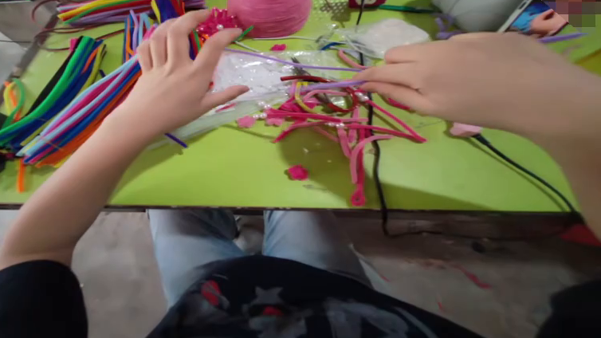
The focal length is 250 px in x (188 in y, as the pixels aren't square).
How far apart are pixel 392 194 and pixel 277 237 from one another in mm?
334

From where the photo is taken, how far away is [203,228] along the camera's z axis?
0.594 meters

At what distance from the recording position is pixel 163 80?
190 mm

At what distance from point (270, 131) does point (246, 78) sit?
128 millimetres

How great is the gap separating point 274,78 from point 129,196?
31.5 centimetres

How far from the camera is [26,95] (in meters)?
0.314

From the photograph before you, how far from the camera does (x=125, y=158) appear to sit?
0.202m

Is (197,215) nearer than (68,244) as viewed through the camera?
No

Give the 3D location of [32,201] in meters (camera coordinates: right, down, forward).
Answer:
(-0.250, 0.047, 0.195)

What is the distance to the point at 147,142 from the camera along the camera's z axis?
208mm

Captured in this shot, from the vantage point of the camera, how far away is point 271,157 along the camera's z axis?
345mm

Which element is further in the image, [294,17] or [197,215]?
[197,215]

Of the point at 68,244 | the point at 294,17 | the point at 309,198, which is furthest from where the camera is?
the point at 294,17

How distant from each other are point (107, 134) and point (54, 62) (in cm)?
42.2

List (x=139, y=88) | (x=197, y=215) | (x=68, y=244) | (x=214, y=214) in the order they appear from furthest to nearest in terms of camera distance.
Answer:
(x=214, y=214), (x=197, y=215), (x=68, y=244), (x=139, y=88)

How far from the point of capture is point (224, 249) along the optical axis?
59.8 cm

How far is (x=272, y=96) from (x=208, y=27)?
0.704 feet

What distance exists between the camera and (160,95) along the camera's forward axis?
0.189m

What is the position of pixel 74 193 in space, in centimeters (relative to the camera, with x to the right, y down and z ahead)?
(-20.0, 3.5, 19.3)

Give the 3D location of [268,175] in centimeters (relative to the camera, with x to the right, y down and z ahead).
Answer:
(-4.1, 1.2, 33.5)

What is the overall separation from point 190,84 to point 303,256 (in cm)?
50.4

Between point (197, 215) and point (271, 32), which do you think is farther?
point (197, 215)

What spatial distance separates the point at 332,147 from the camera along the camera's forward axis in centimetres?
36.6
